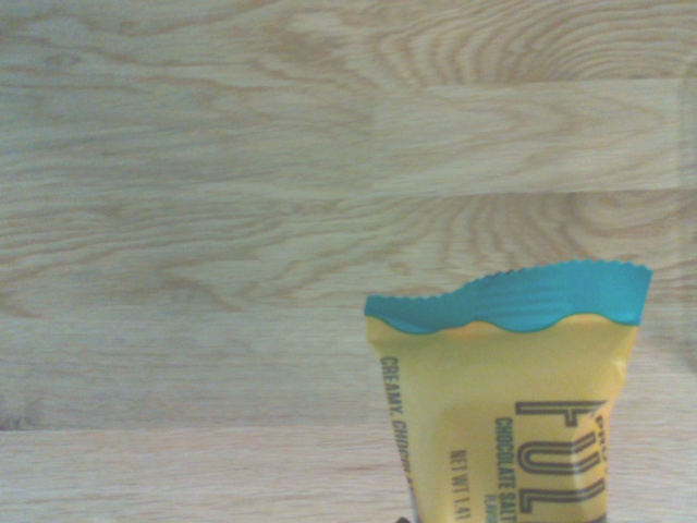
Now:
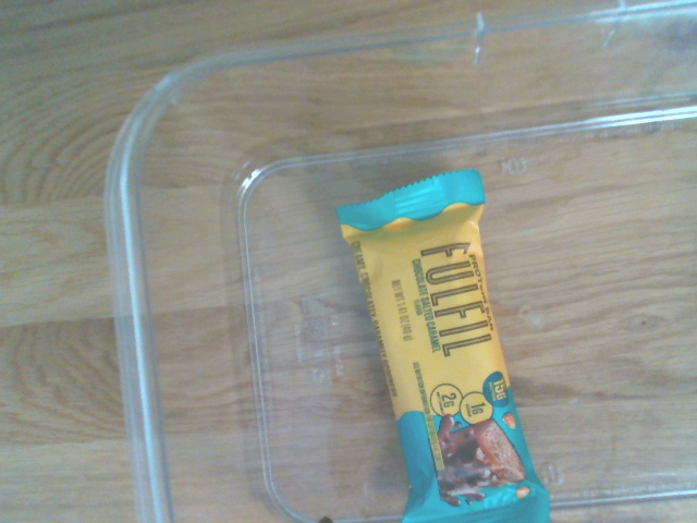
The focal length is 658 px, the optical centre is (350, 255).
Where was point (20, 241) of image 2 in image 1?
[492, 118]
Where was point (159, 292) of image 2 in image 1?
[623, 175]
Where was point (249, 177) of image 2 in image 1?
out of view
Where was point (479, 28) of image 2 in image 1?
out of view
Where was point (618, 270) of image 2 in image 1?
out of view
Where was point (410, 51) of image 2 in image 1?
out of view
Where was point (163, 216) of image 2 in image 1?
[631, 105]
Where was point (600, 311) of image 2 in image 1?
out of view
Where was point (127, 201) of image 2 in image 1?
out of view
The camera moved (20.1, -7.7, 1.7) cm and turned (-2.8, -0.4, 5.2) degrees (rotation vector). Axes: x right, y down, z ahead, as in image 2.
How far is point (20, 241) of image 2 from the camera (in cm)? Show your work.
Same point in image 1: (492, 118)
Lens distortion: small
Corrected for the turn = (492, 118) rotated by (2.8, 0.4, -5.2) degrees = (484, 71)
Parallax in x = 484 - 20 = 464 px
Pixels from centre = 484 - 350 = 134 px
Depth = (focal length * move right - pixels from centre * move ahead) / parallax = (658 * 20.1 - 134 * 1.7) / 464 = (13225.8 - 227.8) / 464 = 12998 / 464 = 28.0 cm
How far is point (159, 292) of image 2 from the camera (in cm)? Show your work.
Same point in image 1: (623, 175)
Lens distortion: small
Corrected for the turn = (623, 175) rotated by (2.8, 0.4, -5.2) degrees = (621, 117)
Parallax in x = 621 - 159 = 462 px
Pixels from centre = 621 - 350 = 271 px
Depth = (focal length * move right - pixels from centre * move ahead) / parallax = (658 * 20.1 - 271 * 1.7) / 462 = (13225.8 - 460.7) / 462 = 12765.1 / 462 = 27.6 cm
